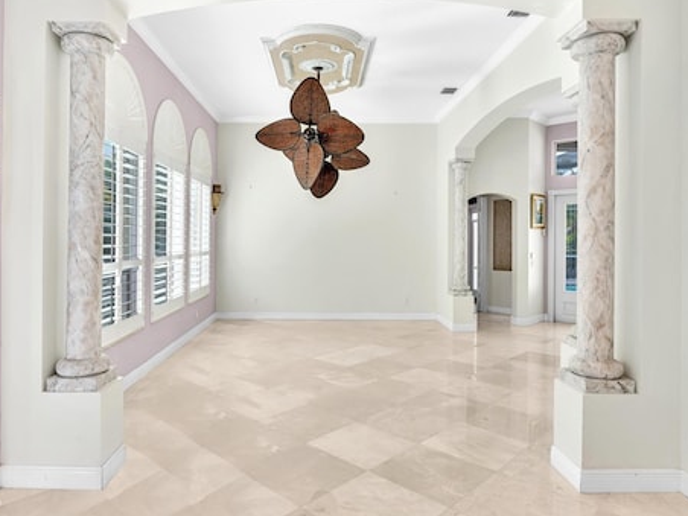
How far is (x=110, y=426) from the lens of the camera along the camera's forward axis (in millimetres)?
2897

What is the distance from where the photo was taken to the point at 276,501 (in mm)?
2676

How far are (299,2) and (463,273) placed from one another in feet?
16.9

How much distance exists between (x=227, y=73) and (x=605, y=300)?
16.8 ft

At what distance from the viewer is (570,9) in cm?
311

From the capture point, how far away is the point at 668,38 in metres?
2.96

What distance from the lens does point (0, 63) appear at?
2722mm

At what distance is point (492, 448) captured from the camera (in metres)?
3.46

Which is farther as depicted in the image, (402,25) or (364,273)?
(364,273)

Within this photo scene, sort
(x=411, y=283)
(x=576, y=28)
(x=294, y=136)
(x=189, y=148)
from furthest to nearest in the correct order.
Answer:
(x=411, y=283), (x=189, y=148), (x=294, y=136), (x=576, y=28)

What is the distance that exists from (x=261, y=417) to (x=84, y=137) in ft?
8.20

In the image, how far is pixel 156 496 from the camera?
2687mm

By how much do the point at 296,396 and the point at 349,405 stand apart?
55cm

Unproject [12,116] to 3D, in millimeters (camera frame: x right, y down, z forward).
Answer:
(-1964, -839, 2749)

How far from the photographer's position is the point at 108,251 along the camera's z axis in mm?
4396

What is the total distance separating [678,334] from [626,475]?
88 centimetres

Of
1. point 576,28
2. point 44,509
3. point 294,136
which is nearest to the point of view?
point 44,509

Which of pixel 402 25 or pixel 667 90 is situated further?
pixel 402 25

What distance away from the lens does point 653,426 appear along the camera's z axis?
115 inches

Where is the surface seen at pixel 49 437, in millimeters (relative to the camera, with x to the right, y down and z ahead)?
(-1750, 1066, 2765)

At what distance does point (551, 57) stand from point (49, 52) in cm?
399

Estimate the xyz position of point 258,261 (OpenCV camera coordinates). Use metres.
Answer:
(-1.58, 0.06, 8.71)

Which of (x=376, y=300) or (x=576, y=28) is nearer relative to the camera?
(x=576, y=28)
